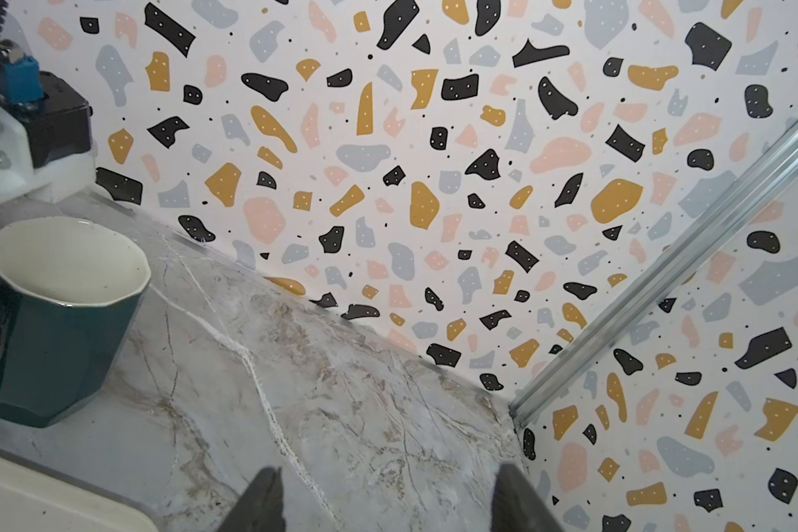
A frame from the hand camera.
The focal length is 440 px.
the teal mug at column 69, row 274 left or right of hand = left
forward reach from the fingertips to the teal mug = 7.9 inches
